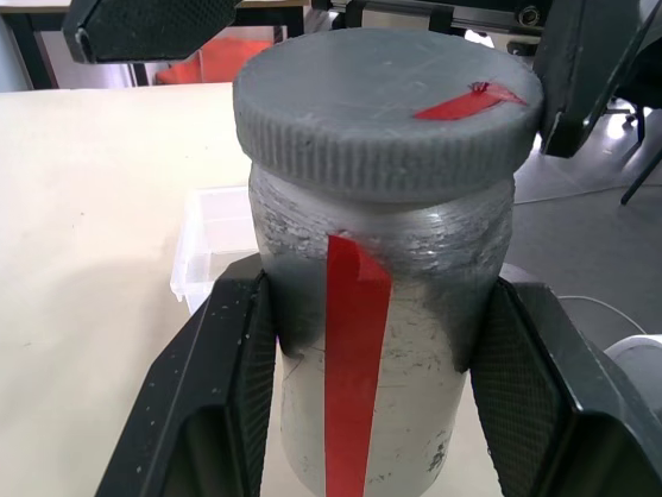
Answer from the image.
Between the surface at <606, 20> and the surface at <462, 366>, the object deeper in the scene is the surface at <462, 366>.
Between the surface at <413, 211> and the surface at <64, 339>, the nearer to the camera turns out to be the surface at <413, 211>.
Seen from the camera, of the surface at <347, 215> and the surface at <408, 470> the further one is the surface at <408, 470>.
The surface at <360, 371> has a depth from the camera of 0.08 m.
The distance separating the surface at <408, 470> and the surface at <462, 366> is roughly 0.03 m.
